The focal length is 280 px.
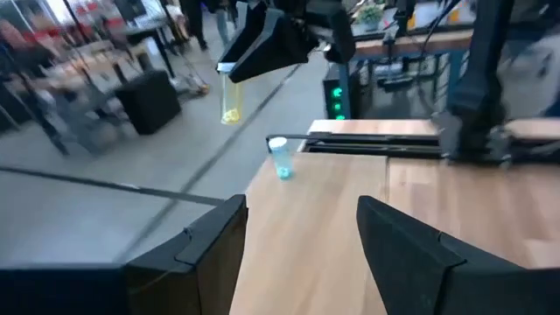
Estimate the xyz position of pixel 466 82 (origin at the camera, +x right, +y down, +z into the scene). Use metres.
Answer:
(0.361, -0.151, 0.548)

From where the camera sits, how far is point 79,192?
2.467 metres

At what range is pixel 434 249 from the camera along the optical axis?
66 mm

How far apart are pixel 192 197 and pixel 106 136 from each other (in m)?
2.077

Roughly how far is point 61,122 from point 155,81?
3.916 ft

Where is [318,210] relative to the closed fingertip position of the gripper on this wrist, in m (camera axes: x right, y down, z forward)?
(0.037, 0.045, 0.251)

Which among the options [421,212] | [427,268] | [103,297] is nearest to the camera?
[103,297]

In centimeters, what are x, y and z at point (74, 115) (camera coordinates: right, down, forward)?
(-216.2, -47.0, 293.0)

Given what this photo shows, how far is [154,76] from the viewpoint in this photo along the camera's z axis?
316.3 cm

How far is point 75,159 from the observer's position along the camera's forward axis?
3051mm

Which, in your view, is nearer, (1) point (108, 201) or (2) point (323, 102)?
(1) point (108, 201)

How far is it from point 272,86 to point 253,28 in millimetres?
3572

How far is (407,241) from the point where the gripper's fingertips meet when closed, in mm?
42

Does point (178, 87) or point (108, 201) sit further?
point (178, 87)

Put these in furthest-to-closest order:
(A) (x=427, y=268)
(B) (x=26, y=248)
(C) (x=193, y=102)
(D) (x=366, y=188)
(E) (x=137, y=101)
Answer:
1. (C) (x=193, y=102)
2. (E) (x=137, y=101)
3. (B) (x=26, y=248)
4. (D) (x=366, y=188)
5. (A) (x=427, y=268)

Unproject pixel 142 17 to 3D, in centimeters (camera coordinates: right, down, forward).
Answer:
(-192.6, -196.0, 387.4)

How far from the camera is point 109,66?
320.8 centimetres

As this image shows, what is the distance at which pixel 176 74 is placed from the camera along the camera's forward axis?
4399 millimetres

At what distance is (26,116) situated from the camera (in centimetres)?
378.5

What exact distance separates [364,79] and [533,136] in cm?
227.1

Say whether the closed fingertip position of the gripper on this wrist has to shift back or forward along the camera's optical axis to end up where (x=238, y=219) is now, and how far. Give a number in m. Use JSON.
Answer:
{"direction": "back", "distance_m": 0.022}

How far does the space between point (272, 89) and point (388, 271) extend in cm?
374.5

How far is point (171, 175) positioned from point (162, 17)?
3083 mm

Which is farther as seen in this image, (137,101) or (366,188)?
(137,101)

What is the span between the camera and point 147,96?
10.128 ft

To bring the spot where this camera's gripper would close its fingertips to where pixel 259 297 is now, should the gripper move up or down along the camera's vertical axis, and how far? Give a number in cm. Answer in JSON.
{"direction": "down", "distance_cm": 11.6}

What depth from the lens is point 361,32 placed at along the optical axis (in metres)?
1.669
